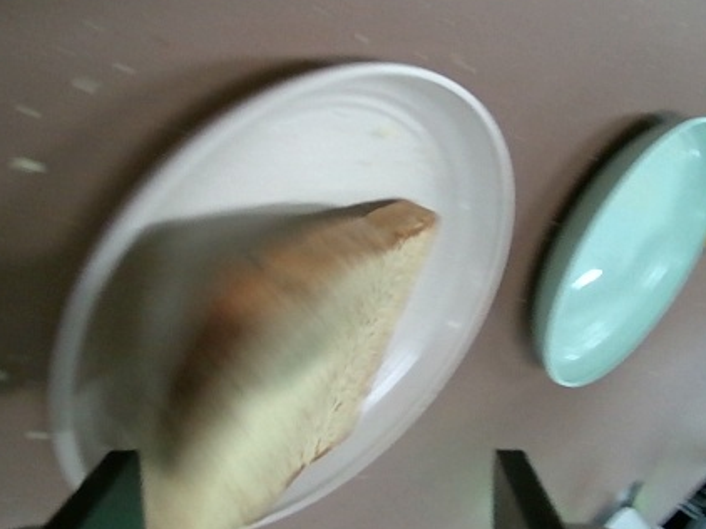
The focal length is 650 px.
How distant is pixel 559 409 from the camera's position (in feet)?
1.816

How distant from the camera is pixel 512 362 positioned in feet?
1.459

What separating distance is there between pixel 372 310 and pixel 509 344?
0.740 feet

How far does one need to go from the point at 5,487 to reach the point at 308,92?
16.8cm

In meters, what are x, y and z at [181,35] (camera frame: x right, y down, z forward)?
(-0.050, -0.066, 0.185)

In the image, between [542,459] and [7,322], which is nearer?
[7,322]

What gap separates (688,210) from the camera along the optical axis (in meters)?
0.482

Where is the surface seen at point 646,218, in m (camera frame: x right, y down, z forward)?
(0.212, -0.033, 0.462)

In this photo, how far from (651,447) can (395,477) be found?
59.5 cm

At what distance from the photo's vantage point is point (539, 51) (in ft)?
0.970

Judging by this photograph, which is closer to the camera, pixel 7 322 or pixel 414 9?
pixel 7 322

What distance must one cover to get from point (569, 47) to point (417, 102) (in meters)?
0.117

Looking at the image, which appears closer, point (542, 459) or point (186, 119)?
point (186, 119)

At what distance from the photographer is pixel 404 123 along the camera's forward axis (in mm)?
247

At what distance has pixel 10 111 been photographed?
0.547 ft

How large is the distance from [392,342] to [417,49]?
0.452 ft

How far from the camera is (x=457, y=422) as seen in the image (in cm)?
43.3

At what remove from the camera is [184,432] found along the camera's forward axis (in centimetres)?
19.2

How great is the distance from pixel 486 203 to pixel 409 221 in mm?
61

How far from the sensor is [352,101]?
0.737 ft

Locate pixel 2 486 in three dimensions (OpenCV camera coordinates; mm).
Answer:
(-119, 75, 224)

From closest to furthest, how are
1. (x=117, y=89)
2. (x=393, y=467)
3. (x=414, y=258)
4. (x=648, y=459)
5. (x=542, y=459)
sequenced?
(x=117, y=89)
(x=414, y=258)
(x=393, y=467)
(x=542, y=459)
(x=648, y=459)

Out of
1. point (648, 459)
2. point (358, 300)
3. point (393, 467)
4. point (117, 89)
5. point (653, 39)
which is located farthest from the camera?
point (648, 459)
